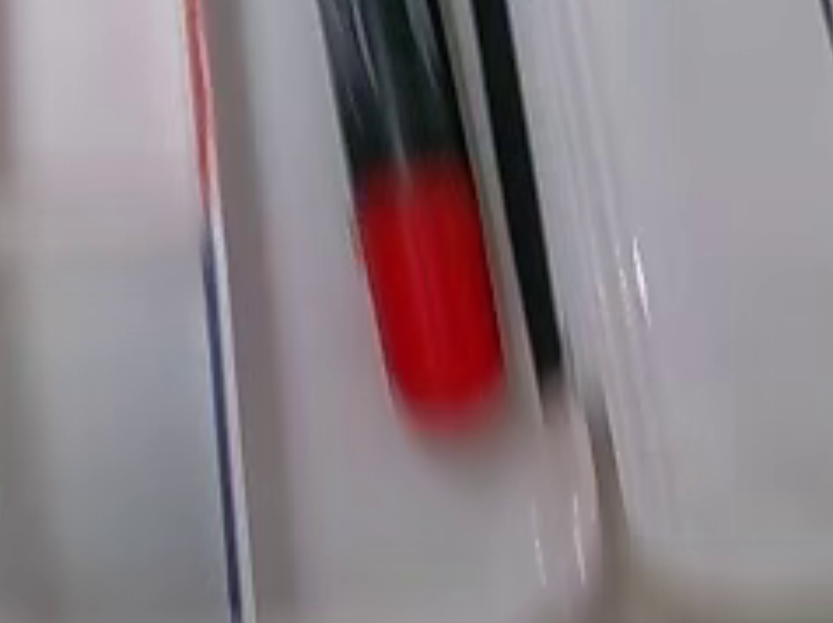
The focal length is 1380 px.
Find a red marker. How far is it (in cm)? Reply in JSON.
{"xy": [418, 211], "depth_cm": 19.5}
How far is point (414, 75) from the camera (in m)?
0.201
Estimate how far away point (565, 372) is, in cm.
19.9
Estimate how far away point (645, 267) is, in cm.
20.5
